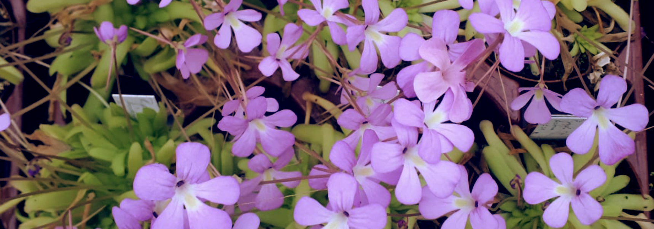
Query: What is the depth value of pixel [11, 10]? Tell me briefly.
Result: Looks like 266 millimeters.
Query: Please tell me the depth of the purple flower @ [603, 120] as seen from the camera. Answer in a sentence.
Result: The purple flower @ [603, 120] sits about 168 millimeters away.
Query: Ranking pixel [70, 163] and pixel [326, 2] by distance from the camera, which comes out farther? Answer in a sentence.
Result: My answer is pixel [70, 163].
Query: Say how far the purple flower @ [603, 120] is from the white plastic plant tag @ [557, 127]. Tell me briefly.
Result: Roughly 48 millimeters.
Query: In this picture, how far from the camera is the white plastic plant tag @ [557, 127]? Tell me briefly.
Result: About 216 millimeters from the camera.
